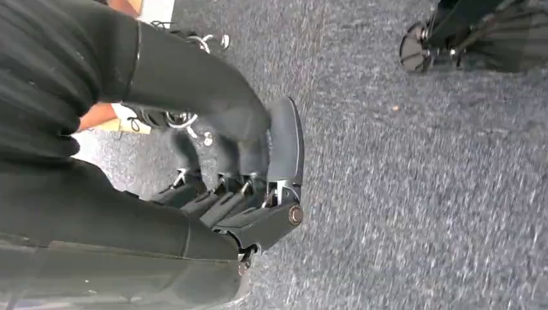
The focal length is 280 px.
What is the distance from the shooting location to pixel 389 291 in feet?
1.873

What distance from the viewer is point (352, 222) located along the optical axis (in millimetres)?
634

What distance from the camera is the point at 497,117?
0.477 metres

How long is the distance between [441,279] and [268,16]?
31.56 inches

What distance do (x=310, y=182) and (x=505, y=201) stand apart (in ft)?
1.264

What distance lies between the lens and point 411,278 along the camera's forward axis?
0.546m

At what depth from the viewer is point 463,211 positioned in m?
0.499

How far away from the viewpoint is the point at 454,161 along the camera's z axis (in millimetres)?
513

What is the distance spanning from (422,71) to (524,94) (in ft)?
0.550

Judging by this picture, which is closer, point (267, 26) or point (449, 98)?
point (449, 98)

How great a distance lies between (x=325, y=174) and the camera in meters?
0.689

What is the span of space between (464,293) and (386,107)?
0.377 m

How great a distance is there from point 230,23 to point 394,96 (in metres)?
0.634

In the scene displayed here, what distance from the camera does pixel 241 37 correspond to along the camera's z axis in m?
0.922

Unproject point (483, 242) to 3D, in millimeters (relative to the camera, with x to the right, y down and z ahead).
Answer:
(359, 150, 477)

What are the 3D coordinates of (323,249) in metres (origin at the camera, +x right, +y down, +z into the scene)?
(0.120, 0.229, 0.677)

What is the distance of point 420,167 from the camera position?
550mm

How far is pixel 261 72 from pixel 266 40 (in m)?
0.096

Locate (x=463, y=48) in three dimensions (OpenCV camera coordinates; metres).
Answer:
(0.316, -0.178, 0.466)

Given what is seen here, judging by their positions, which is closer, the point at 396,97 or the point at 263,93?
the point at 396,97

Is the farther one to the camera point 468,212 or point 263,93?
point 263,93
